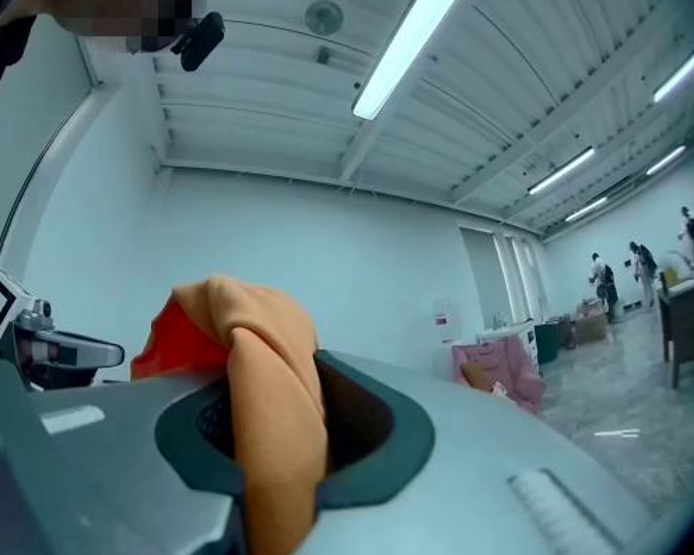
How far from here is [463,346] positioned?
184.6cm

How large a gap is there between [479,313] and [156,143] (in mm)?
4230

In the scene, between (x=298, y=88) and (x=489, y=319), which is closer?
(x=298, y=88)

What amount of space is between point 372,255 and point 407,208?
1010 mm

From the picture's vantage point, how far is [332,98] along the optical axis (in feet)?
4.48

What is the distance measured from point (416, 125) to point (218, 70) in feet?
5.90

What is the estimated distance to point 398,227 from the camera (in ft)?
8.55

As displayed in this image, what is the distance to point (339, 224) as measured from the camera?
222.6 cm

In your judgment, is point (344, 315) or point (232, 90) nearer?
point (232, 90)

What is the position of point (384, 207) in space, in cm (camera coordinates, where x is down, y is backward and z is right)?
(-87.1, -260.4, 48.6)

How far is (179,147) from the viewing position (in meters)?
1.42

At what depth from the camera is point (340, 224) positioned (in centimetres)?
223.5

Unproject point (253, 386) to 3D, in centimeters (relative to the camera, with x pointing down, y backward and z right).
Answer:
(4.4, -7.4, -3.4)

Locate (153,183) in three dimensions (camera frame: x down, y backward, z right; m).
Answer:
(-0.863, -1.364, -1.817)

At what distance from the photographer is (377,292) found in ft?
7.23

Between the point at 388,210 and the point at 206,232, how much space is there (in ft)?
6.91

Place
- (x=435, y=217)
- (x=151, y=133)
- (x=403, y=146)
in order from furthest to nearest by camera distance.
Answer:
(x=435, y=217) > (x=403, y=146) > (x=151, y=133)

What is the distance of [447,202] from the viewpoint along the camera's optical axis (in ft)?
9.72

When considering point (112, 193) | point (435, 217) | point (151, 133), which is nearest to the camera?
point (112, 193)

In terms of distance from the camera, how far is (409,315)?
230.8 cm

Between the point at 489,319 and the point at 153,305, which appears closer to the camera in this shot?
the point at 153,305

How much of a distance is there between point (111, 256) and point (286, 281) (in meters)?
1.40

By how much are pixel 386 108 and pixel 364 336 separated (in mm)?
1959
